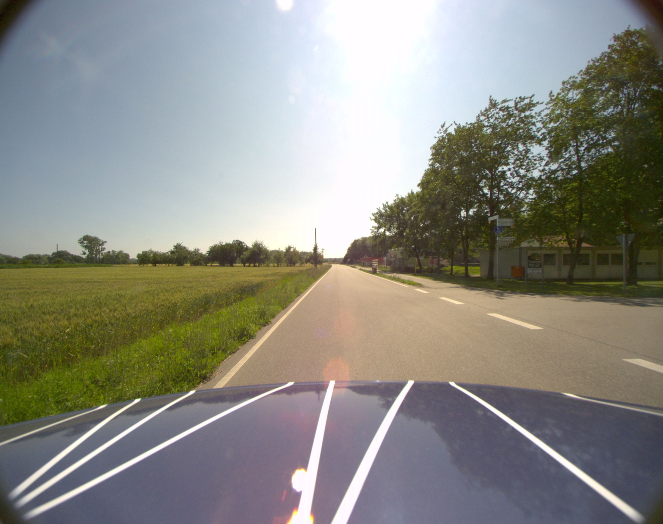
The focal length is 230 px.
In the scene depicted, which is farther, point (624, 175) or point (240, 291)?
point (624, 175)

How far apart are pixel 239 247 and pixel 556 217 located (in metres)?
74.9

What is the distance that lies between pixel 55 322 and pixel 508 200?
25966 mm

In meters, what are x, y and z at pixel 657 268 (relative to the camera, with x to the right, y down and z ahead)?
(28.95, 0.31, 20.75)

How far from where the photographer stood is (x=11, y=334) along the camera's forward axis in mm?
3745

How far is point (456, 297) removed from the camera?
33.4ft

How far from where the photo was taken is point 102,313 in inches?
196

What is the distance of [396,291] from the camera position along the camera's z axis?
12630 millimetres

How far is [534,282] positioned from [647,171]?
10.2 meters

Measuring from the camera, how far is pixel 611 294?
1072 cm

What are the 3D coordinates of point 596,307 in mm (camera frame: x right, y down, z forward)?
(8687, 1427, 7673)

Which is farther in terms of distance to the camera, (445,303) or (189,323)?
(445,303)

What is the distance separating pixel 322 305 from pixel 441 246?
903 inches

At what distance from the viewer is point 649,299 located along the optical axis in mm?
9559

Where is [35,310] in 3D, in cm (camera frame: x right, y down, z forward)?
(-695, 107, 544)

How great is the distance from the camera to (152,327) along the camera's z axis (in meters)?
5.13

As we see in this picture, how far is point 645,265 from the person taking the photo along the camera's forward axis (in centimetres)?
2076

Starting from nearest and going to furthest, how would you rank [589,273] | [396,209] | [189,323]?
[189,323]
[589,273]
[396,209]

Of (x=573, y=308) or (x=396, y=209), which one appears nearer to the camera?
(x=573, y=308)

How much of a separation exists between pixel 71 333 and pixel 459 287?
15.9m

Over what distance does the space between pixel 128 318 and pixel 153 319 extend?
0.44 m

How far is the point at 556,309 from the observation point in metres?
7.49

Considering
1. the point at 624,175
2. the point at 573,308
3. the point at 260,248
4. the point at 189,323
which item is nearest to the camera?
the point at 189,323
